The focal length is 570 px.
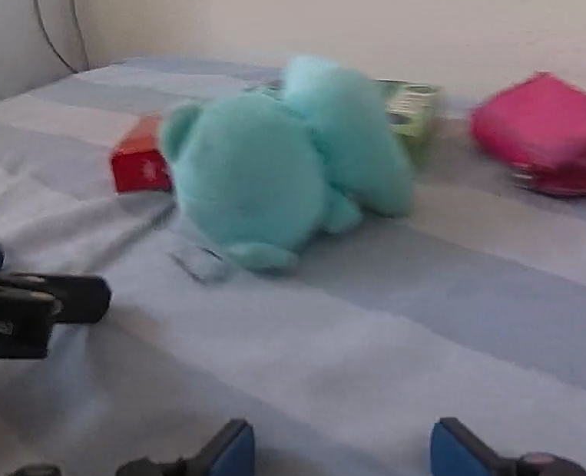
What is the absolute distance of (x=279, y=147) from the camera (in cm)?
23.0

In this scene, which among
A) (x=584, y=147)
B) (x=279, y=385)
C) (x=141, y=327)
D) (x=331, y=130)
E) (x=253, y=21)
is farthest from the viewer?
(x=253, y=21)

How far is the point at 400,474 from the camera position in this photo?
0.151m

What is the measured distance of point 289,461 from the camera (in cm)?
15.9

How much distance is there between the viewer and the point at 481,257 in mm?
244

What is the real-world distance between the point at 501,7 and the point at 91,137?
13.30 inches

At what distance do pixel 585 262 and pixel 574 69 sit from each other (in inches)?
9.48

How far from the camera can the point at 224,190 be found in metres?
0.226

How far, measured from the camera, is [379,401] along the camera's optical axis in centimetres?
17.6

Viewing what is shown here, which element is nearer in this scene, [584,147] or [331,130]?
[331,130]

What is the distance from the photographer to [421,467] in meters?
0.152

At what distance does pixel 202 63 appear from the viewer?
0.603 m

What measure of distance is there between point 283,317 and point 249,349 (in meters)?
0.021

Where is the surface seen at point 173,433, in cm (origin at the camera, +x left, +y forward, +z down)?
(3.8, 17.1, 6.0)

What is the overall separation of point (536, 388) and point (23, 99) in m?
0.571

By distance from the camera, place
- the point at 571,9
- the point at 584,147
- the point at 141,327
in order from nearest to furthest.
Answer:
the point at 141,327
the point at 584,147
the point at 571,9

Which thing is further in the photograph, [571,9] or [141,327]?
[571,9]

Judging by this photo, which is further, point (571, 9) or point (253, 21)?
point (253, 21)

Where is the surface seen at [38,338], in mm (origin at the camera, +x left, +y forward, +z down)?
(74, 153, 27)

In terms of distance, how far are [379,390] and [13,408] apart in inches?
5.12

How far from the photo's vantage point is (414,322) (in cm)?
20.9

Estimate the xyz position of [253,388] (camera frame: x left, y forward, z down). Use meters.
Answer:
(0.014, 0.186, 0.050)

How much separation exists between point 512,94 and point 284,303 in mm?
226
